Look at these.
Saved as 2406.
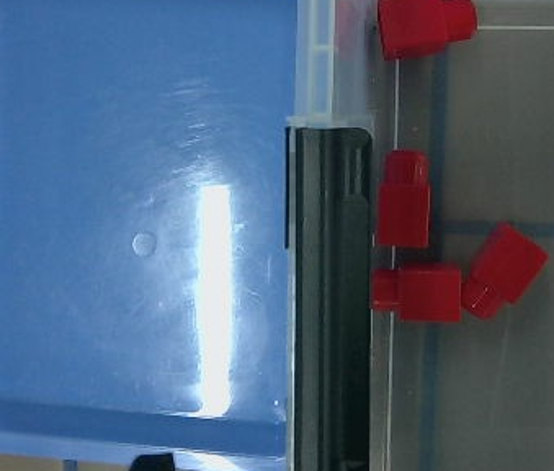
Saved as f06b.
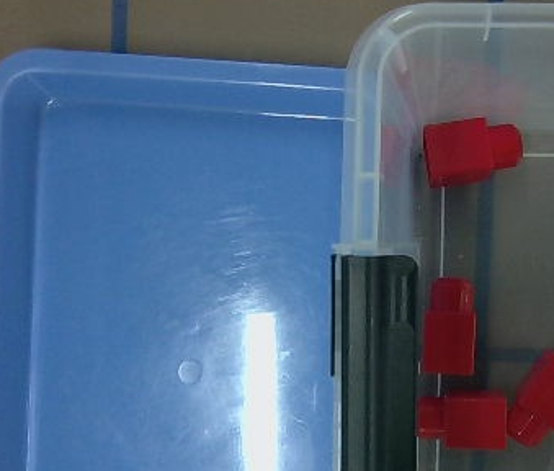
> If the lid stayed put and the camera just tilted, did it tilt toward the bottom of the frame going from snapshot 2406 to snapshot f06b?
No.
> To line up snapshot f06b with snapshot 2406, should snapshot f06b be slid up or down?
Up.
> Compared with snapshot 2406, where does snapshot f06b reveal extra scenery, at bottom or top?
Top.
